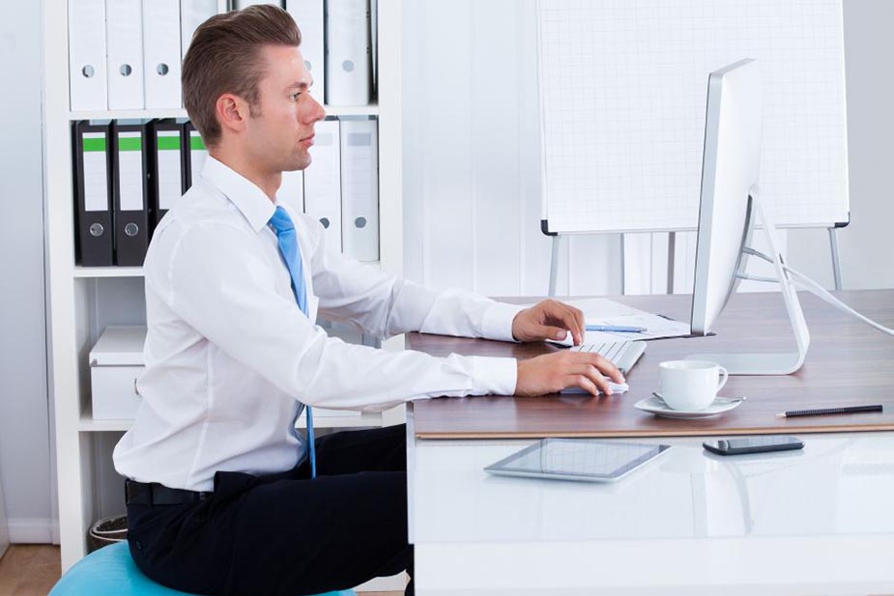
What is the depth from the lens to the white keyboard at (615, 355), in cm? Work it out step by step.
Edge pixels: (573, 347), (626, 376)
True size across the line of sight ≈ 9.1 cm
Size in the image = √((626 - 573)² + (376 - 347)²) = 60 px
Focal length ≈ 2050 px
Depth = focal length × true size / size in the image = 2050 × 9.1 / 60 = 310.9 cm
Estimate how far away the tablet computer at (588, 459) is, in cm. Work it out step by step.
Edge pixels: (485, 471), (670, 445)
True size across the line of sight ≈ 18.6 cm
Size in the image = √((670 - 485)² + (471 - 445)²) = 187 px
Depth = focal length × true size / size in the image = 2050 × 18.6 / 187 = 203.9 cm
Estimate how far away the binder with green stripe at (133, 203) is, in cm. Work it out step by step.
Edge pixels: (127, 123), (132, 266)
True size across the line of sight ≈ 33.6 cm
Size in the image = √((132 - 127)² + (266 - 123)²) = 143 px
Depth = focal length × true size / size in the image = 2050 × 33.6 / 143 = 481.7 cm
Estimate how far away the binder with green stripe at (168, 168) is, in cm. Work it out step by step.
Edge pixels: (151, 121), (153, 230)
True size across the line of sight ≈ 25.7 cm
Size in the image = √((153 - 151)² + (230 - 121)²) = 109 px
Depth = focal length × true size / size in the image = 2050 × 25.7 / 109 = 483.3 cm
